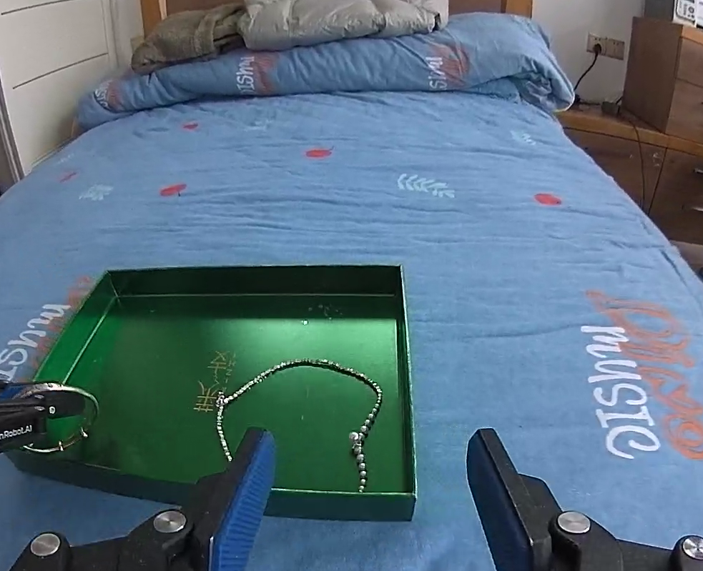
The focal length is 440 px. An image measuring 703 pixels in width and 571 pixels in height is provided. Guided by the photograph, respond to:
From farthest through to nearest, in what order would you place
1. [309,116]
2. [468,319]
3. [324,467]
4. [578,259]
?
[309,116] > [578,259] > [468,319] > [324,467]

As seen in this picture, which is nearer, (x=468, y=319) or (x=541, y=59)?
(x=468, y=319)

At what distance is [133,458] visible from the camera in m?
0.267

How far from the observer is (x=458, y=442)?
275mm

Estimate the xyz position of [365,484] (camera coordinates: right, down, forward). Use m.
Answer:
(0.008, 0.122, 0.251)

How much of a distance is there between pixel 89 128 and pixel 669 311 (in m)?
1.594

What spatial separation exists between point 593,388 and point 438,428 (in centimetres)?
13.2

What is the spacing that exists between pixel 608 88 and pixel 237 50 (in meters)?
1.464

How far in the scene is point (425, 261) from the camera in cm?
45.6

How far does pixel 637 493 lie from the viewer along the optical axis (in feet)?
0.728

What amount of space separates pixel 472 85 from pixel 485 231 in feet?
2.724

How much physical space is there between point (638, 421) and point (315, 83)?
1162mm

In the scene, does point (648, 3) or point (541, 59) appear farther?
point (648, 3)

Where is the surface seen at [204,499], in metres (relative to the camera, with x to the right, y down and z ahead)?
(-0.032, 0.045, 0.083)

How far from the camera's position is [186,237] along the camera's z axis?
521mm

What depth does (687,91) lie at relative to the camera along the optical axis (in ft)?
3.602

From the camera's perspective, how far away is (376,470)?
26.0 cm

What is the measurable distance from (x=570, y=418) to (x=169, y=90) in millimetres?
1379

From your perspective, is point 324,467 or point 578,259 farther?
point 578,259

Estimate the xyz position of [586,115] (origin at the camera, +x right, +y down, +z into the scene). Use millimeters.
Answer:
(802, -608, 1293)

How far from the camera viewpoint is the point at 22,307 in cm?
42.4

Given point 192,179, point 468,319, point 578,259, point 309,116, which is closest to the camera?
point 468,319

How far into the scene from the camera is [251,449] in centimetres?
10.5
